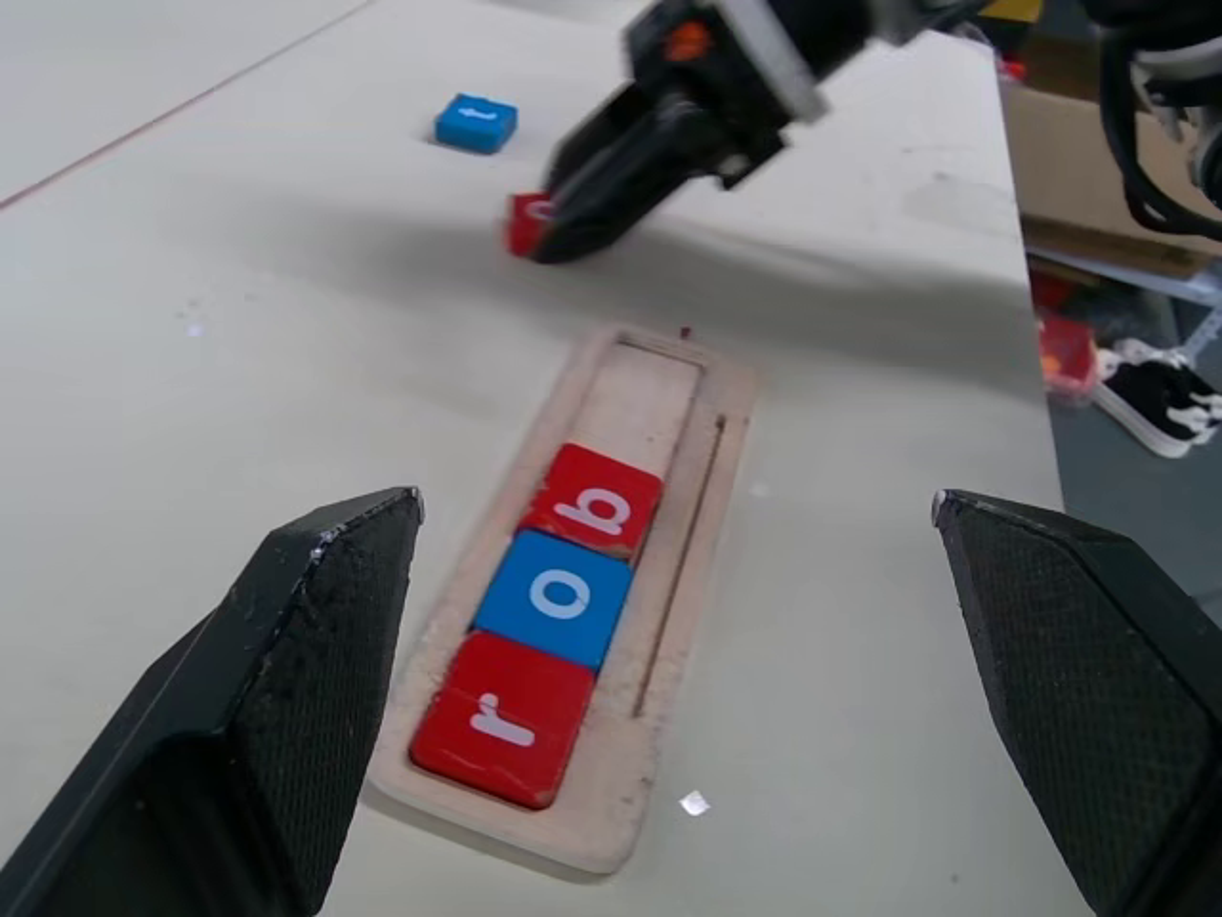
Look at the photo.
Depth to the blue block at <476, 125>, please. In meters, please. The camera is 0.332 m from the blue block at <476, 125>.
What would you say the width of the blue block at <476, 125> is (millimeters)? Around 33 mm across.
